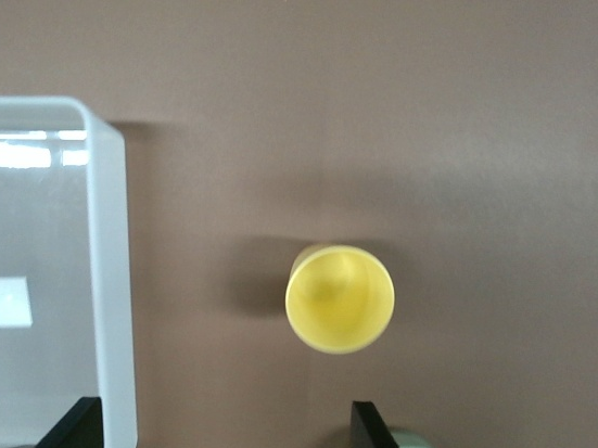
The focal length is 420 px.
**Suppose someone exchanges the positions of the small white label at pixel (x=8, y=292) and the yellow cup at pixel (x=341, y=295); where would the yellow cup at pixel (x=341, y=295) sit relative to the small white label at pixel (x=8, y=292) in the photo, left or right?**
left

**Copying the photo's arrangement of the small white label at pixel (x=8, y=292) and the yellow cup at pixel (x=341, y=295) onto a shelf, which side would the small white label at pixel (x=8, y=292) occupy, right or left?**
left

